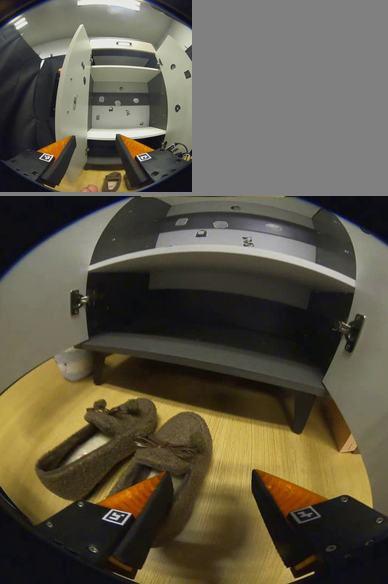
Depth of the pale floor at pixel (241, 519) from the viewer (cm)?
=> Roughly 17.0 cm from the viewpoint.
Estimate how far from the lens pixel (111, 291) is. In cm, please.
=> 32.1 cm.
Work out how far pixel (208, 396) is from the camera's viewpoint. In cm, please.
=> Close to 40.0 cm.
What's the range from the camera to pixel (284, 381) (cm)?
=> 23.3 cm from the camera.
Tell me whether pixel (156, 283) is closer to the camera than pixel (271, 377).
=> No.
